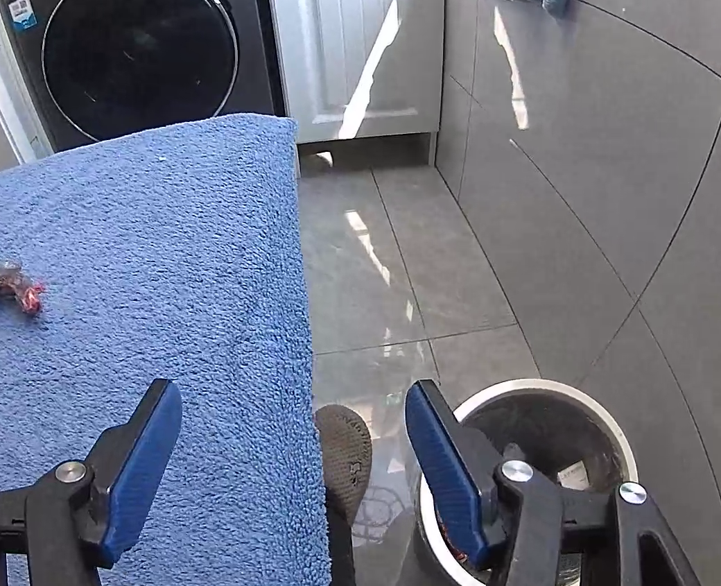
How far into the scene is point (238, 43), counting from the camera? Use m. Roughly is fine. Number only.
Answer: 0.78
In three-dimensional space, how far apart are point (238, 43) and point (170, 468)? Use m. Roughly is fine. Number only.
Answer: 0.88
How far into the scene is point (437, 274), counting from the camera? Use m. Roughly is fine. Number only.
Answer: 0.91
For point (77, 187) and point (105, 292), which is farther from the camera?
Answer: point (77, 187)
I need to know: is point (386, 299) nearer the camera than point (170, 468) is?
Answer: No
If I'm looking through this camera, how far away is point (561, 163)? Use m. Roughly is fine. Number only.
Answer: 0.58
